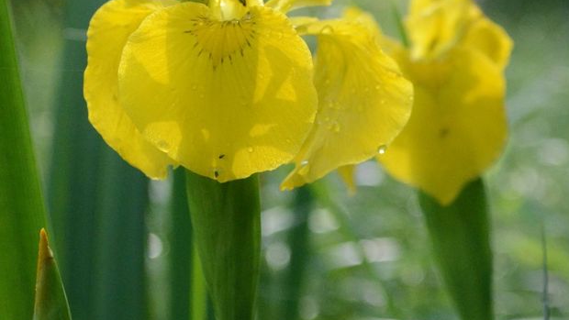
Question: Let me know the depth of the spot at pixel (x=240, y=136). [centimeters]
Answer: Approx. 41.5 cm.

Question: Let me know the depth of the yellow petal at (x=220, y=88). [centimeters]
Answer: Approx. 42.1 cm.

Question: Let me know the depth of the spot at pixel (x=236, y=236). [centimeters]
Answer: Approx. 43.1 cm.

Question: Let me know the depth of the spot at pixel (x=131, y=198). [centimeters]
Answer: Approx. 56.8 cm.

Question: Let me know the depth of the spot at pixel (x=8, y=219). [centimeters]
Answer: Approx. 46.8 cm.

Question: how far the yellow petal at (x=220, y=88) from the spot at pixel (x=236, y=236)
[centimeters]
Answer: Approx. 4.2 cm.

